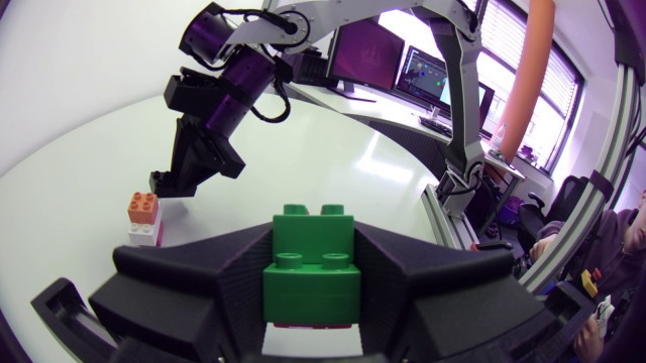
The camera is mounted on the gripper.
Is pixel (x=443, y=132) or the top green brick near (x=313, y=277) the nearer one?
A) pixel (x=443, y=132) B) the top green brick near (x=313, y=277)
B

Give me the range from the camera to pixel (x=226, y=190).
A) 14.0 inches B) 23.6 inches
A

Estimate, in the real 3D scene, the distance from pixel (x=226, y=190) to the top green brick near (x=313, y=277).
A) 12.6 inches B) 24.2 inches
A

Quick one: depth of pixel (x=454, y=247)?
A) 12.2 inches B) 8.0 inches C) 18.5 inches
A

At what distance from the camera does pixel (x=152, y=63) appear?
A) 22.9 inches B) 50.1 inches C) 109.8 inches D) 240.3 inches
A

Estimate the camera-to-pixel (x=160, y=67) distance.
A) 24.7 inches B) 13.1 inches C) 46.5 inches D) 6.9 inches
A

